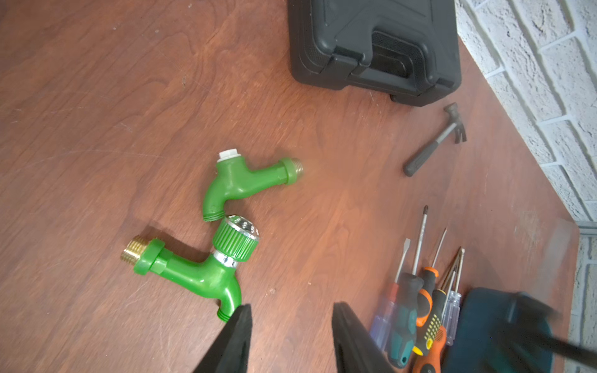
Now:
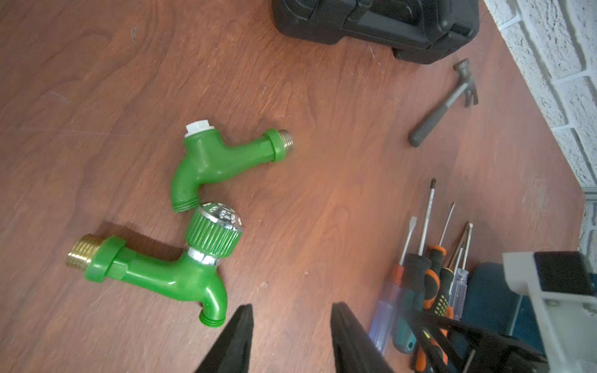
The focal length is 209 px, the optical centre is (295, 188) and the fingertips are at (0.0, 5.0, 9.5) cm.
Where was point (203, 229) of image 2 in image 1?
[229, 236]
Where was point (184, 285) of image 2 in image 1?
[209, 283]
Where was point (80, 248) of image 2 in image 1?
[132, 246]
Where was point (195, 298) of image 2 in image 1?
[216, 295]
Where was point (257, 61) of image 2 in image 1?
[276, 102]
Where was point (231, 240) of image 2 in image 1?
[250, 248]
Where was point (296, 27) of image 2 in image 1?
[309, 78]
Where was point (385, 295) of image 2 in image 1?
[381, 310]
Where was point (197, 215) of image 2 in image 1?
[224, 225]
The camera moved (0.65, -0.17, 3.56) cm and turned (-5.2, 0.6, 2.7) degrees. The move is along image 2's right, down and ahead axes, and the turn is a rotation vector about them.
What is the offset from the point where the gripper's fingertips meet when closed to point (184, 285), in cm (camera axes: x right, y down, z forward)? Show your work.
Match in image 1: (209, 283)
Lens distortion: small
Corrected for the turn = (209, 283) rotated by (5.2, -0.6, -2.7) degrees = (214, 265)
Shift in x = 214 - 184 = 30 px
Pixels from centre = 214 - 295 = -81 px
Depth = (focal length · move right - pixels from centre · move ahead) / shift = (209 · 0.65 - (-81) · 3.56) / 30 = (135.85 - (-288.36)) / 30 = 424.21 / 30 = 14.1 cm
Right of the camera ≈ -7.5 cm
Down from the camera ≈ 6.1 cm
Offset = (right, down, depth) - fingertips = (-7.5, 6.1, 14.1) - (0.0, 5.0, 9.5) = (-7.5, 1.1, 4.6) cm
Between the fingers? no
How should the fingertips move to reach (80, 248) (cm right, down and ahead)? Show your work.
Match in image 1: (132, 246)
Lens distortion: small
Corrected for the turn = (132, 246) rotated by (5.2, -0.6, -2.7) degrees = (135, 234)
Shift in x = 135 - 80 = 55 px
Pixels from centre = 135 - 295 = -160 px
Depth = (focal length · move right - pixels from centre · move ahead) / shift = (209 · 0.65 - (-160) · 3.56) / 55 = (135.85 - (-569.6)) / 55 = 705.45 / 55 = 12.8 cm
Right of the camera ≈ -13.2 cm
Down from the camera ≈ 3.5 cm
Offset = (right, down, depth) - fingertips = (-13.2, 3.5, 12.8) - (0.0, 5.0, 9.5) = (-13.2, -1.5, 3.3) cm
Between the fingers? no
